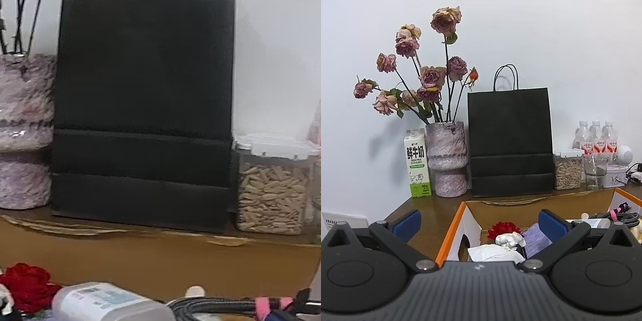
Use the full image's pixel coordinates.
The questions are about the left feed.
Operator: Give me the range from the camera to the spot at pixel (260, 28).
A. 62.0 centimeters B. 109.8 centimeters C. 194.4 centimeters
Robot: A
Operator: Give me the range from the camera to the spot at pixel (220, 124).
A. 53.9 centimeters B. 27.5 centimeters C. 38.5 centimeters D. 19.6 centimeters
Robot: A
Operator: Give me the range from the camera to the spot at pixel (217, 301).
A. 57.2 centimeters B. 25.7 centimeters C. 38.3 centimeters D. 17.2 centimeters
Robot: B
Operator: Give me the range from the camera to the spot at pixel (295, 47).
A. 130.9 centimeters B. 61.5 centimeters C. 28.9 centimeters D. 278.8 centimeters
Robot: B
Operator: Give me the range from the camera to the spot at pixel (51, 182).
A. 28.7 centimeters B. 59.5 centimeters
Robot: B
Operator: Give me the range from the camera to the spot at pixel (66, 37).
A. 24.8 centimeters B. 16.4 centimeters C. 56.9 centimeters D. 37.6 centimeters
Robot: C
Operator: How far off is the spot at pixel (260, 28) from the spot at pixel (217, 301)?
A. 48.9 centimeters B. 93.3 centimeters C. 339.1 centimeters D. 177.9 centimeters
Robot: A
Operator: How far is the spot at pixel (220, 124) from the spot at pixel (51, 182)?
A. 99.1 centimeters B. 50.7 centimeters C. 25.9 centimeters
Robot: C
